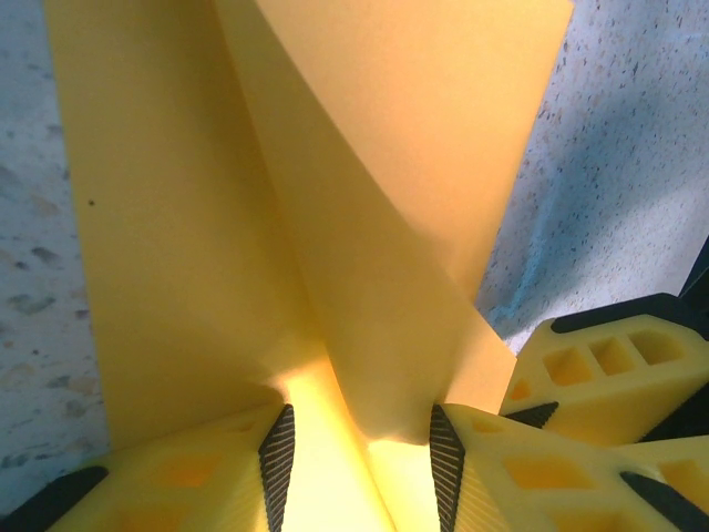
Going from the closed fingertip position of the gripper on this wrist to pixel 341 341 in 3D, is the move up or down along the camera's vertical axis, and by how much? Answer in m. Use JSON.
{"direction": "up", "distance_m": 0.018}

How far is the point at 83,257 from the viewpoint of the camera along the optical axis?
0.178 ft

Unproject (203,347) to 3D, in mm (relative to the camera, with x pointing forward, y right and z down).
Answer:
(71, -25, 14)

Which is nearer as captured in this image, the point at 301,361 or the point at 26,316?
the point at 26,316

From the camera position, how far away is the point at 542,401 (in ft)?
0.348

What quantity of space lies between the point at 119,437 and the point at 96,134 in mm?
47

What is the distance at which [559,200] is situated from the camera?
0.486 feet

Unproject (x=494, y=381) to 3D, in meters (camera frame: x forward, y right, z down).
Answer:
(0.114, 0.037, 0.031)

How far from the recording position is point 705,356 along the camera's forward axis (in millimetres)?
105

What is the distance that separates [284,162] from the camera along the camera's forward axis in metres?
0.068

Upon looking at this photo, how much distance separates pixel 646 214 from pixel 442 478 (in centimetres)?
22.4

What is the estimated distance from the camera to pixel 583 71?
0.404 feet

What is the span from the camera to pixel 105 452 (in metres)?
0.067

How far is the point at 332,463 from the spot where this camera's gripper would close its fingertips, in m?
0.024

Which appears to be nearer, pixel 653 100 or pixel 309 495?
pixel 309 495

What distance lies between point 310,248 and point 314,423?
0.044m

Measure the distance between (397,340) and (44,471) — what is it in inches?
2.61

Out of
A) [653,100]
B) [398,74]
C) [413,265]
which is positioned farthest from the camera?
[653,100]

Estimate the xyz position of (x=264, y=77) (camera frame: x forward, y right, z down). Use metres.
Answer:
(0.060, -0.013, -0.026)

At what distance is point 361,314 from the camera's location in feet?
0.298

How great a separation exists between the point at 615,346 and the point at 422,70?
0.088 meters

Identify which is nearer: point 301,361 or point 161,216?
point 161,216

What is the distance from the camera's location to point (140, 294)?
6.1 cm

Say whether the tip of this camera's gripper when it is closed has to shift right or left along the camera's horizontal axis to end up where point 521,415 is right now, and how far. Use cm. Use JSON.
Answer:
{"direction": "right", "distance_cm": 4.0}

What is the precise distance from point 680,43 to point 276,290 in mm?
193

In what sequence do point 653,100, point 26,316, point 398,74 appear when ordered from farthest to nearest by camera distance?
1. point 653,100
2. point 398,74
3. point 26,316

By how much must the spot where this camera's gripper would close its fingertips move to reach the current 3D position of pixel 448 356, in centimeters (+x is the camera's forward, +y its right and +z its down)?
(1.3, 2.2, -1.2)
